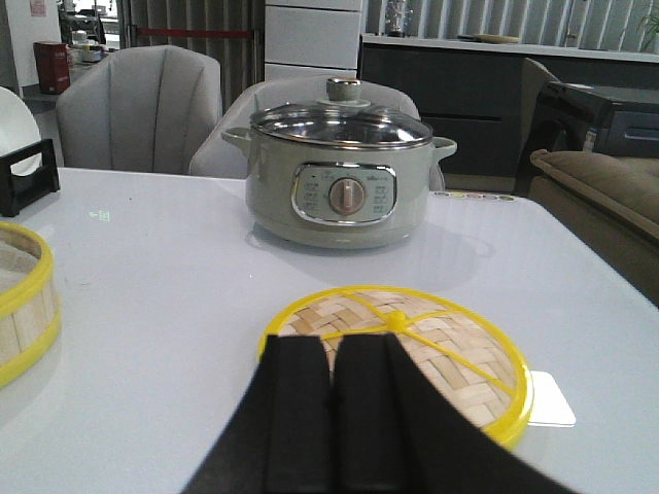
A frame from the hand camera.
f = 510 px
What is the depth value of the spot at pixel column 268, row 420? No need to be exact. ~88 mm
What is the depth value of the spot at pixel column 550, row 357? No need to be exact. ~459 mm
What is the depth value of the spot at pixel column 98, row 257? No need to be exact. ~579 mm
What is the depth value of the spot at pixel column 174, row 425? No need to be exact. ~353 mm
